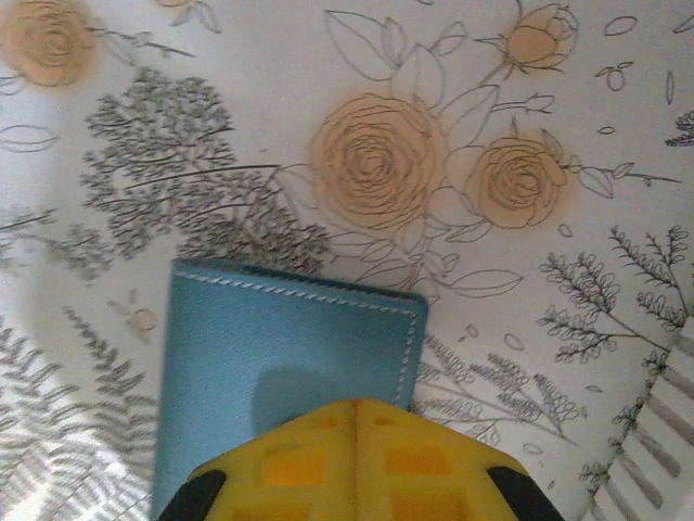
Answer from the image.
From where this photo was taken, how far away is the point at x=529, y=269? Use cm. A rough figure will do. 13
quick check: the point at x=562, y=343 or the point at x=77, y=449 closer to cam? point at x=562, y=343
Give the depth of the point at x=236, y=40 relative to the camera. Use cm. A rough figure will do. 12
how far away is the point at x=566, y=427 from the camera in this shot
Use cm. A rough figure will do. 13
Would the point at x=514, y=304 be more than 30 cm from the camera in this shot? no
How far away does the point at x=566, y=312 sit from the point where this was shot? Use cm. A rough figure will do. 13
